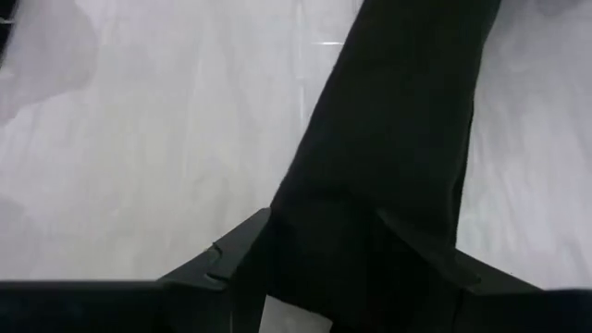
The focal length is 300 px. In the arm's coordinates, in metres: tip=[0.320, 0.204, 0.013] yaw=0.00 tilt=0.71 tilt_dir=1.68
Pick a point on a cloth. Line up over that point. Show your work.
Cloth: pixel (398, 139)
Where the gripper would land: (326, 222)
Gap right in the picture: about 0.032 m
Gap up in the picture: about 0.036 m
Picture right, in the arm's axes = (cos(yaw), sin(yaw)) = (cos(0.00), sin(0.00)) = (1.000, 0.000)
Picture up, in the arm's axes = (-sin(yaw), cos(yaw)) = (0.000, 1.000)
Move = gap right * picture right + gap up * picture up = 0.032 * (1.000, 0.000) + 0.036 * (0.000, 1.000) = (0.032, 0.036) m
New position = tip + move = (0.320, 0.204) + (0.032, 0.036) = (0.352, 0.240) m
Distance to move = sqrt(0.032^2 + 0.036^2) = 0.048 m
Lined up to begin with (within 0.02 m)? 0.048 >= 0.02, so no
